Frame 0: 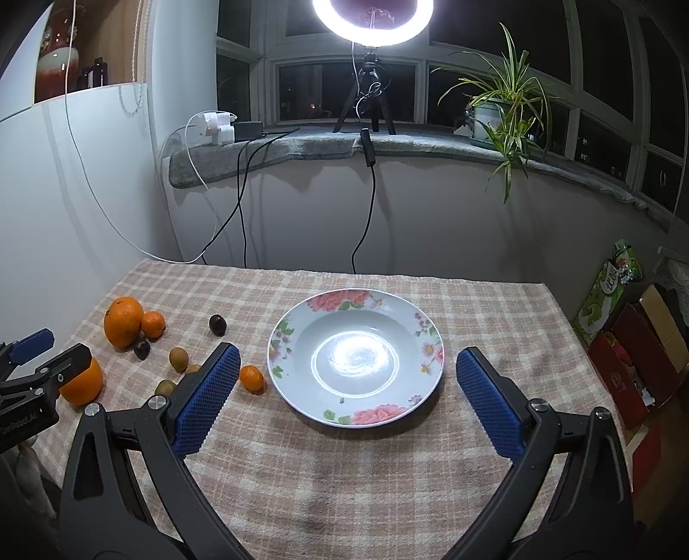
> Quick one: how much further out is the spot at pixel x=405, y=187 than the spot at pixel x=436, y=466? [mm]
about 305 mm
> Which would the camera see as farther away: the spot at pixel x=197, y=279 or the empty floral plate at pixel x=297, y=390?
the spot at pixel x=197, y=279
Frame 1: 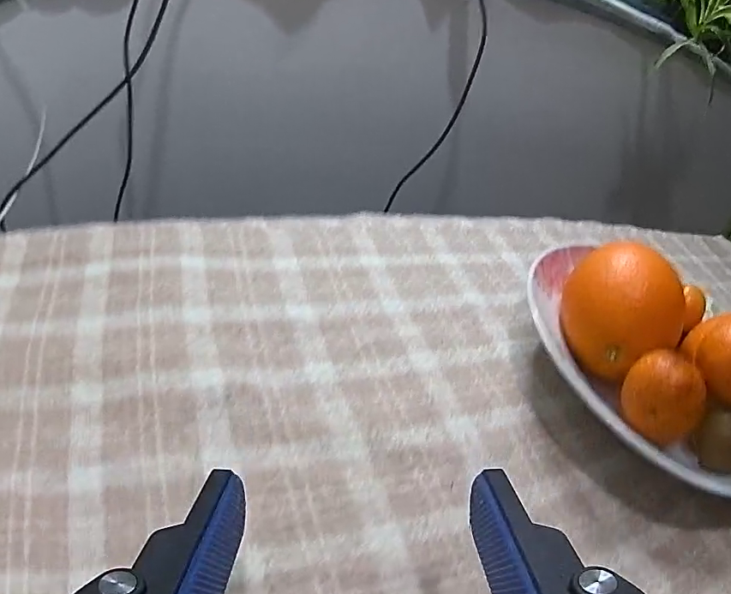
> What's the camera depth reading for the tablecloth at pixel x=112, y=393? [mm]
about 182 mm
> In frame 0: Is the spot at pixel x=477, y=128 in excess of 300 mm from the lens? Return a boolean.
true
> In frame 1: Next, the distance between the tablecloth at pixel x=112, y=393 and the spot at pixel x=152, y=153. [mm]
about 278 mm
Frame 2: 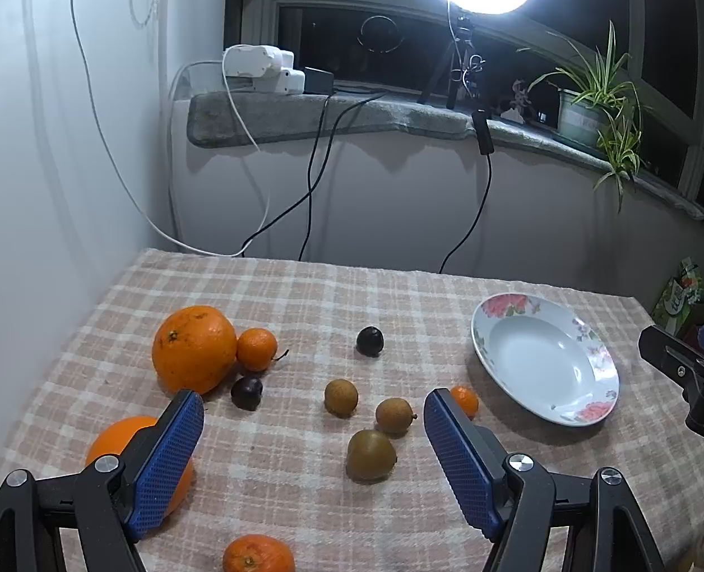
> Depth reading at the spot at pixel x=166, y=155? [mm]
about 464 mm
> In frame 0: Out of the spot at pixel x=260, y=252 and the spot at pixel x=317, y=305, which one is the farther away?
the spot at pixel x=260, y=252
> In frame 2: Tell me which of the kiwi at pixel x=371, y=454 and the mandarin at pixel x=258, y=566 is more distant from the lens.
the kiwi
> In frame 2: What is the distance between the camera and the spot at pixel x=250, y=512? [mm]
about 175 mm
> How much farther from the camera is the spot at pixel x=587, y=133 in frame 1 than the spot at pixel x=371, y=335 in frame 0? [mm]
251 mm
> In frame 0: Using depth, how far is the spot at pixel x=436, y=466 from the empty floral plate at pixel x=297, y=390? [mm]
about 143 mm
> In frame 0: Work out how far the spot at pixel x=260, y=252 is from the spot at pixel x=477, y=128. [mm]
about 572 mm
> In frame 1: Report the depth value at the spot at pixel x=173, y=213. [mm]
about 441 mm
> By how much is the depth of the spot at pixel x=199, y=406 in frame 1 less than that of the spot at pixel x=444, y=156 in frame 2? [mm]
314 mm
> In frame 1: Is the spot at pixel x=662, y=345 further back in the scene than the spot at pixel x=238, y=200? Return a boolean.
false
